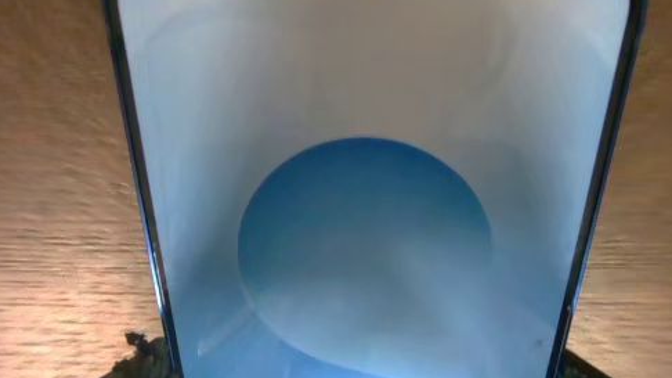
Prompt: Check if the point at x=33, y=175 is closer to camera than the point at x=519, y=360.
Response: No

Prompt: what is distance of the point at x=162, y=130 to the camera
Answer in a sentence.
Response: The distance between the lens and the point at x=162, y=130 is 7.0 cm.

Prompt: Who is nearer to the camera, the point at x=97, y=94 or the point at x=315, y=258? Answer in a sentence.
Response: When the point at x=97, y=94 and the point at x=315, y=258 are compared by distance to the camera, the closer is the point at x=315, y=258.

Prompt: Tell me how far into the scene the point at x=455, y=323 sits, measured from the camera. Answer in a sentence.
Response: From where the picture was taken, the point at x=455, y=323 is about 7.7 cm away.

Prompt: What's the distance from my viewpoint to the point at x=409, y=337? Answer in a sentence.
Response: From the viewpoint of this photo, the point at x=409, y=337 is 7.8 cm away.

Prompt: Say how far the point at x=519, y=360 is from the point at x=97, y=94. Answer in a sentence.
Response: Measured in 3D, the distance from the point at x=519, y=360 to the point at x=97, y=94 is 9.7 cm.

